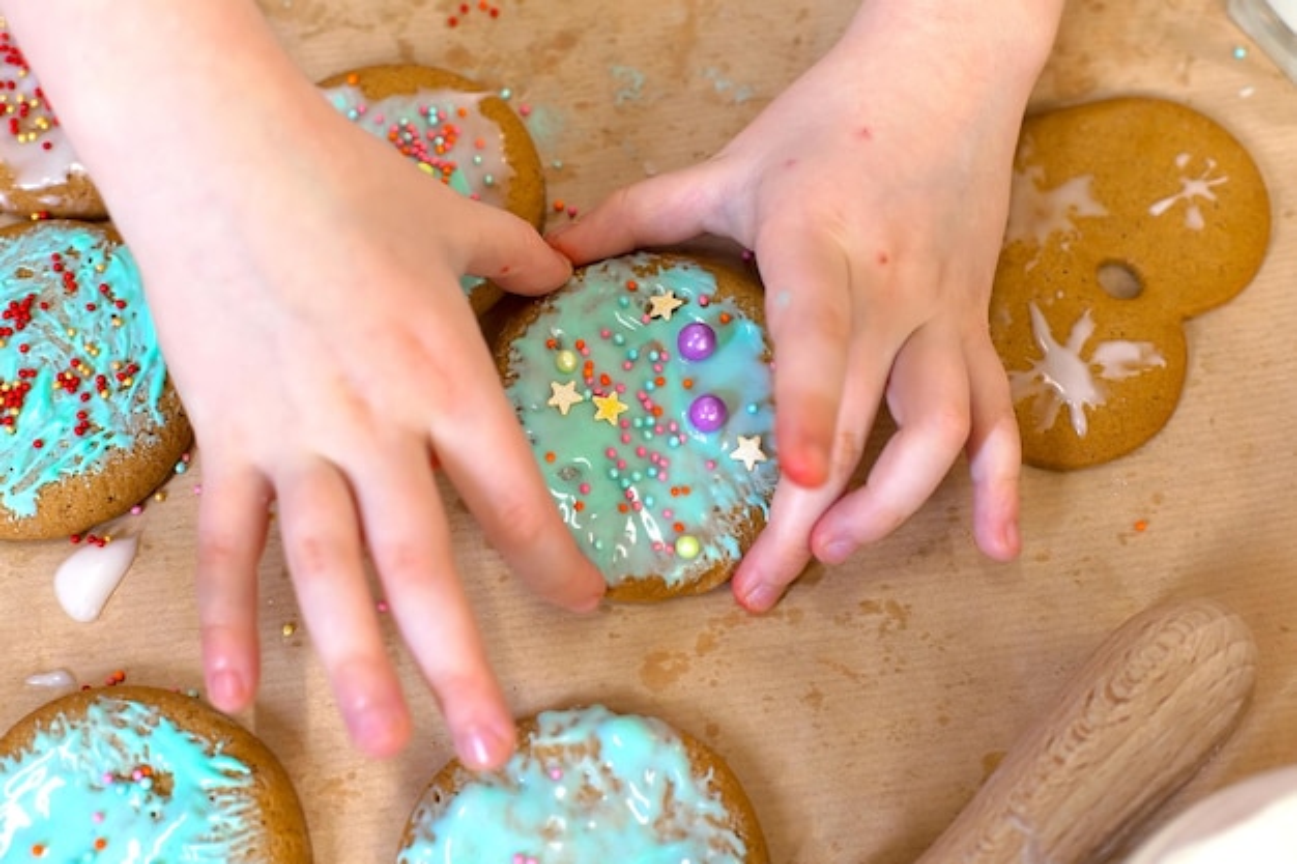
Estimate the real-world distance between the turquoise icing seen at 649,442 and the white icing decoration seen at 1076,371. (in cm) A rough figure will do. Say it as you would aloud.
eight centimetres

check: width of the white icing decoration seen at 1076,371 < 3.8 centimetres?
yes

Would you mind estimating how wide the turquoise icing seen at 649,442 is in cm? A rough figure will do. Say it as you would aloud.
six centimetres

